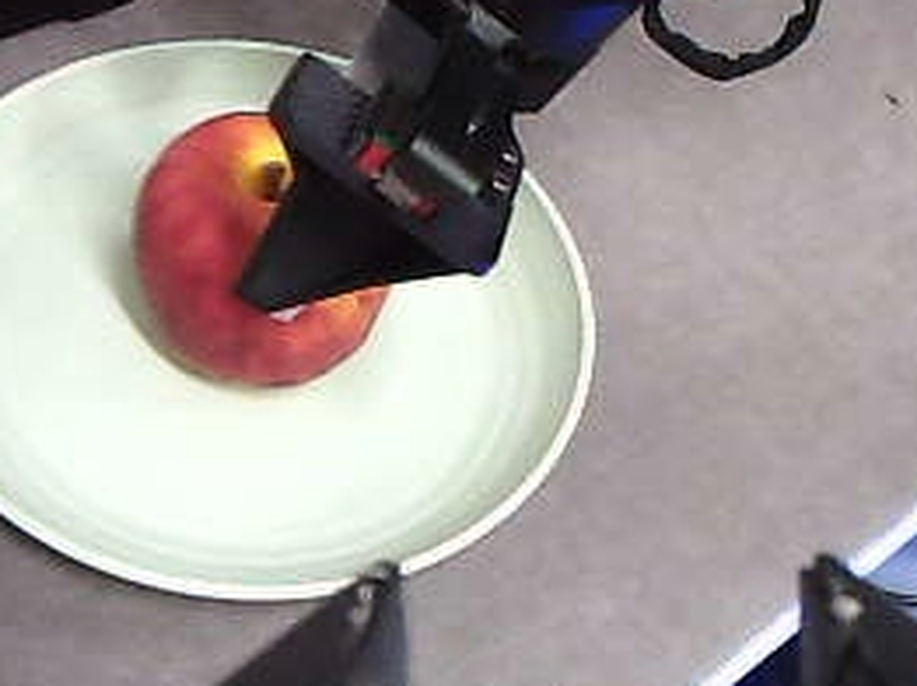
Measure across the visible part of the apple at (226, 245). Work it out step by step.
Physical size ≈ 7.5 cm
Opposite edges: (163, 151), (316, 377)
Size in pixels = √((316 - 163)² + (377 - 151)²) = 273 px
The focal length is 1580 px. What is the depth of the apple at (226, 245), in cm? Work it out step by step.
Distance from the camera = focal length · physical size / size in pixels = 1580 · 7.5 / 273 = 43.4 cm
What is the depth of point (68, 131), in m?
0.488
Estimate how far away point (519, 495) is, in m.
0.439
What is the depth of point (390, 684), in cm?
12.0
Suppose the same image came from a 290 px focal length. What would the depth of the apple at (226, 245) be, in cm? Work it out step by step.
Distance from the camera = focal length · physical size / size in pixels = 290 · 7.5 / 273 = 8.0 cm
